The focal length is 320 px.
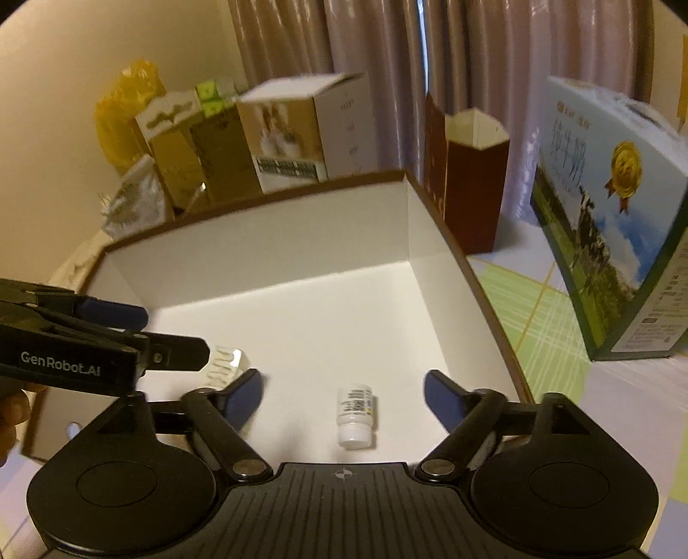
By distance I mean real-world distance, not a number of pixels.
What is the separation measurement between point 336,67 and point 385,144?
0.416 metres

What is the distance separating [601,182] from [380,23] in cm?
118.4

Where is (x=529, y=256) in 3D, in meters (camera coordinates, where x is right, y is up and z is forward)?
(0.228, 0.050, 0.346)

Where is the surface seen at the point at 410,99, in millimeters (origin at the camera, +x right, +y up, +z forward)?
(268, 787, 1091)

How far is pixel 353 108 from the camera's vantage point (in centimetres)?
37.4

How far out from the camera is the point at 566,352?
0.835 ft

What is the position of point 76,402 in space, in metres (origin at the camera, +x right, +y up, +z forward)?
(-0.245, -0.097, 0.207)

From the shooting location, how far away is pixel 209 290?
35.7 cm

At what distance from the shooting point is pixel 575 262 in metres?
0.279

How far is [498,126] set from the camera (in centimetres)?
27.6

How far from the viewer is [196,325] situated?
346 millimetres

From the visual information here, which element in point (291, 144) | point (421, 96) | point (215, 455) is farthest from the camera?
point (421, 96)

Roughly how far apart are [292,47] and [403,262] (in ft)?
4.901

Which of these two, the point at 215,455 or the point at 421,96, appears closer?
the point at 215,455

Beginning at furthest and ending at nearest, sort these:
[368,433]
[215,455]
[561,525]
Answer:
[368,433] → [215,455] → [561,525]

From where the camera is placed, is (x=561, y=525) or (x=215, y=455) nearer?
(x=561, y=525)

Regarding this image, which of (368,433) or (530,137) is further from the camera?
(530,137)

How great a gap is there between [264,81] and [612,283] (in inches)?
71.70

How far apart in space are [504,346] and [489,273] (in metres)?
0.209

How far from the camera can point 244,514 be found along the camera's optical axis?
0.142 ft

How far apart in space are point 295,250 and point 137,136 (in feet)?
4.018

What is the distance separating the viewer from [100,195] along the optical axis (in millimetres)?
1190

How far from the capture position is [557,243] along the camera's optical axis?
32.7cm
